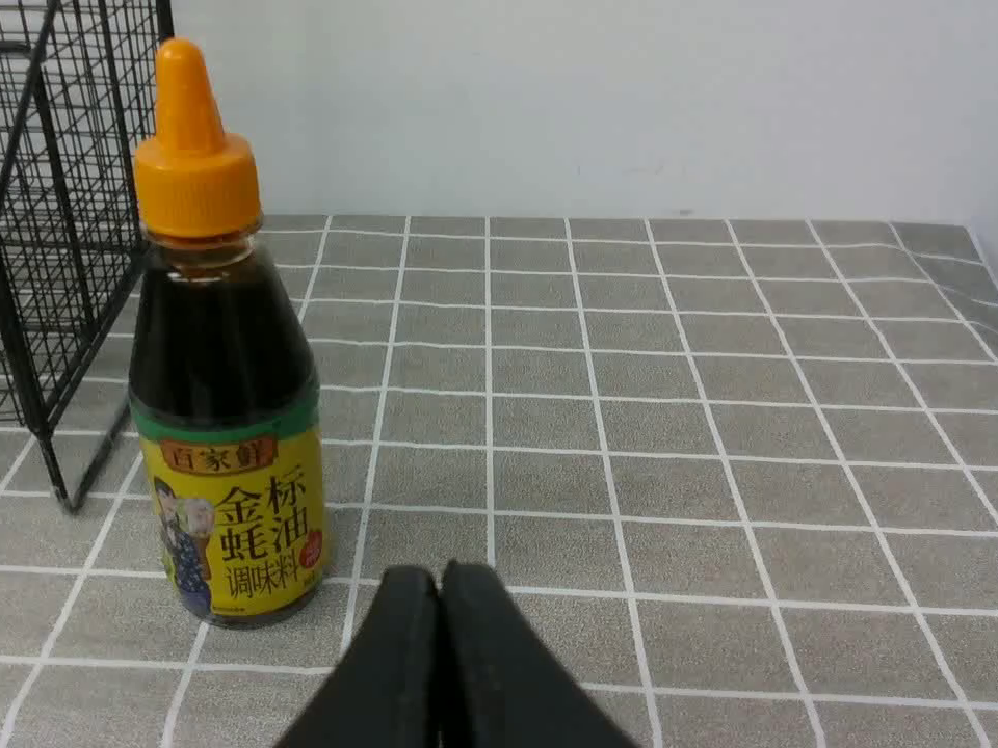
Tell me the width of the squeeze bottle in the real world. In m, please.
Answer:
0.047
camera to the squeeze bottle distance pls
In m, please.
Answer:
0.263
